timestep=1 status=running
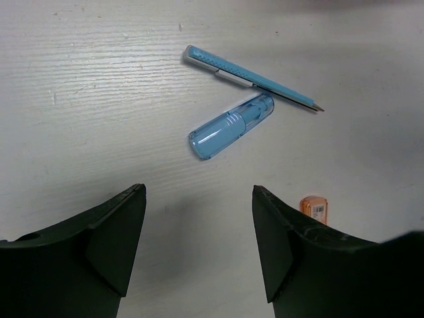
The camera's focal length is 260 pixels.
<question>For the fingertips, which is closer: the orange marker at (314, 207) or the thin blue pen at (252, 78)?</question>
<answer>the thin blue pen</answer>
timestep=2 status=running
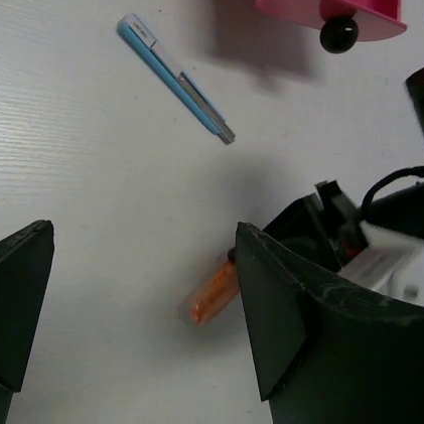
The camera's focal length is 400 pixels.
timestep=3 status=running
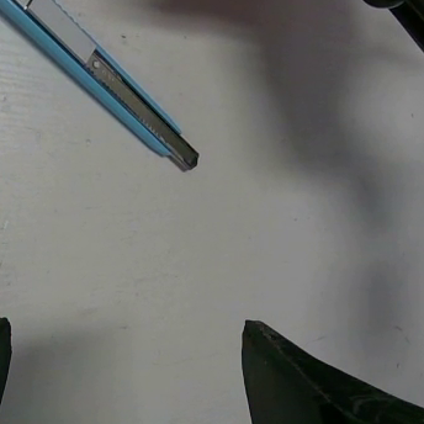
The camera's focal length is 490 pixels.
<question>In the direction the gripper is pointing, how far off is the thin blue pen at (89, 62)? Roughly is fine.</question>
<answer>~131 mm</answer>
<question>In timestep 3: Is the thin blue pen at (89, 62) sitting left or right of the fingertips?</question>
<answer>left</answer>
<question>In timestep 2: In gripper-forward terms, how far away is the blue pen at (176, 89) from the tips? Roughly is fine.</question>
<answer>~189 mm</answer>
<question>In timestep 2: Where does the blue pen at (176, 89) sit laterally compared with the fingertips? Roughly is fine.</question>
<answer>right: 21 mm</answer>
